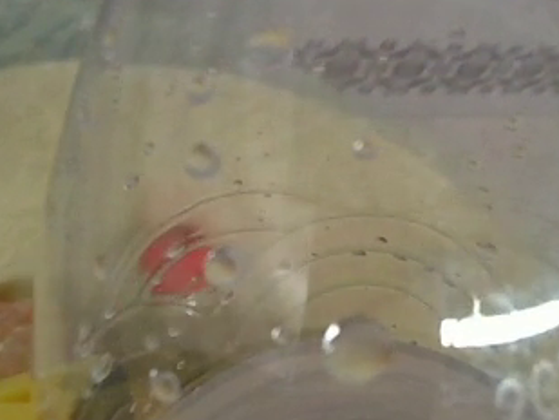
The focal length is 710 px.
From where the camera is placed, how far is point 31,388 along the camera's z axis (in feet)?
0.283

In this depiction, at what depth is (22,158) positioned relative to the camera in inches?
9.63

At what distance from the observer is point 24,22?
0.214 meters

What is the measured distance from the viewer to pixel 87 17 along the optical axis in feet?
0.727

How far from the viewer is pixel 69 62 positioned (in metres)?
0.218

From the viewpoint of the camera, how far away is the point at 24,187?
0.259 meters

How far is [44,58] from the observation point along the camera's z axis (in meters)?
0.215
